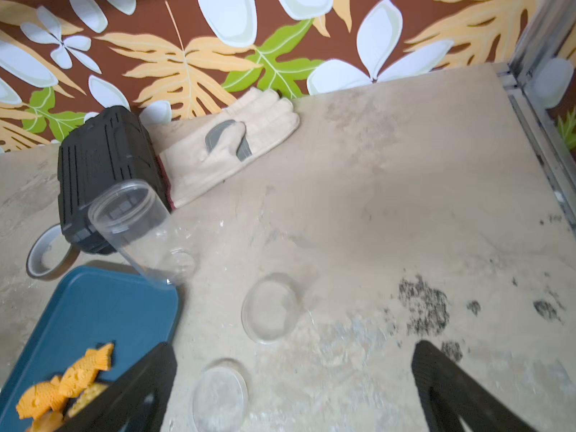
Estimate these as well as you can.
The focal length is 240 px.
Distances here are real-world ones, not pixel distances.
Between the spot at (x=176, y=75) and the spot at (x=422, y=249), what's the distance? 473 millimetres.
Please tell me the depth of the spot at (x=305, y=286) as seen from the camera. 293 millimetres.
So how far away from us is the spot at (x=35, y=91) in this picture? 479 millimetres.
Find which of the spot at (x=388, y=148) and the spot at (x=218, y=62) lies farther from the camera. The spot at (x=218, y=62).
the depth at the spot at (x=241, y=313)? 299 millimetres.
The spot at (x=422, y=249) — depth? 277 millimetres.
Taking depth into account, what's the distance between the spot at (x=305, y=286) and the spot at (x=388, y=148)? 215 millimetres.
